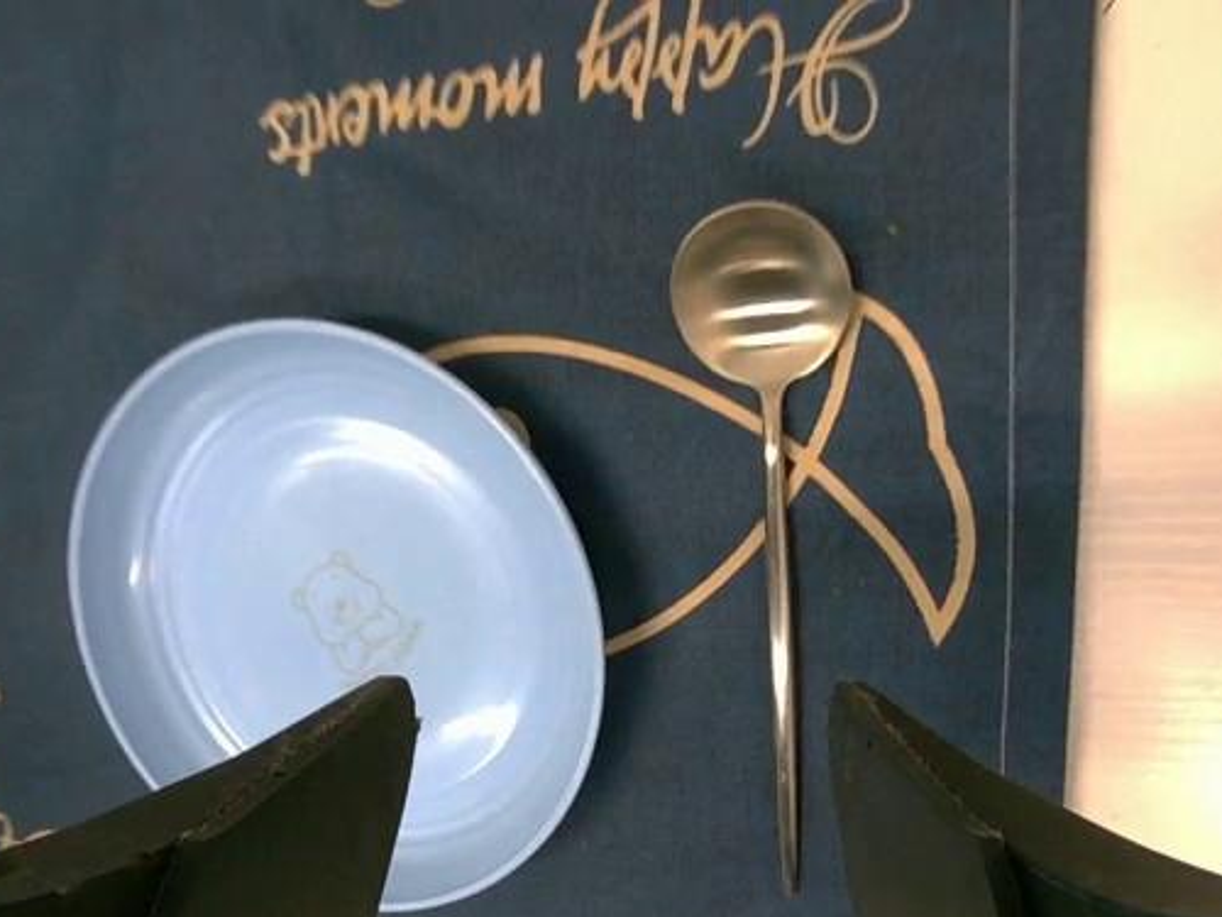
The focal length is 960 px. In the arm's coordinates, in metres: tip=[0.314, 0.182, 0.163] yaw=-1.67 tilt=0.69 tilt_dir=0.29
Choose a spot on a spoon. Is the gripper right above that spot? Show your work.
Spoon: at (775, 588)
Where the gripper would land: (786, 533)
Offset right in the picture ≈ -0.002 m
Offset up in the picture ≈ -0.017 m
Picture right, in the arm's axes = (cos(yaw), sin(yaw)) = (cos(-1.67), sin(-1.67)) = (-0.099, -0.995)
Picture up, in the arm's axes = (-sin(yaw), cos(yaw)) = (0.995, -0.099)
Move = offset right · picture right + offset up · picture up = -0.002 · (-0.099, -0.995) + (-0.017) · (0.995, -0.099) = (-0.017, 0.004) m
Target = tip + move = (0.314, 0.182) + (-0.017, 0.004) = (0.297, 0.186) m
Length of the move = √((-0.017)² + 0.004²) = 0.017 m
Lined up (within 0.02 m)? 0.017 < 0.02, so yes
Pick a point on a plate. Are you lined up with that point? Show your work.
Plate: at (314, 588)
Where the gripper would land: (786, 533)
Offset right in the picture ≈ -0.165 m
Offset up in the picture ≈ -0.028 m
Picture right, in the arm's axes = (cos(yaw), sin(yaw)) = (cos(-1.67), sin(-1.67)) = (-0.099, -0.995)
Picture up, in the arm's axes = (-sin(yaw), cos(yaw)) = (0.995, -0.099)
Move = offset right · picture right + offset up · picture up = -0.165 · (-0.099, -0.995) + (-0.028) · (0.995, -0.099) = (-0.012, 0.167) m
Target = tip + move = (0.314, 0.182) + (-0.012, 0.167) = (0.302, 0.349) m
Length of the move = √((-0.012)² + 0.167²) = 0.167 m
Lined up (within 0.02 m)? 0.167 ≥ 0.02, so no
